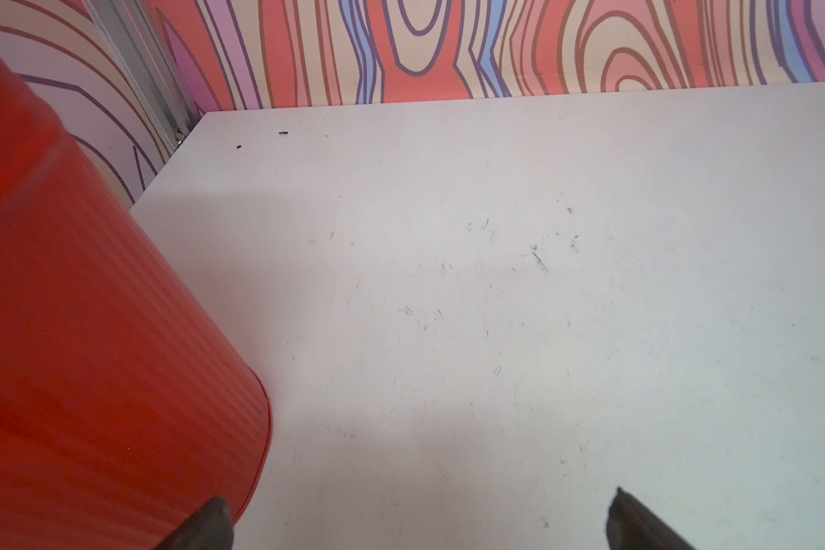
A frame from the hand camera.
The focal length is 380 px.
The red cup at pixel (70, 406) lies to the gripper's left.
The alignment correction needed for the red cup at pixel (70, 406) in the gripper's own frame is 81 mm to the left and 27 mm up.
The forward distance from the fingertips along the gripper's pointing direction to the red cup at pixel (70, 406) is 8 mm.
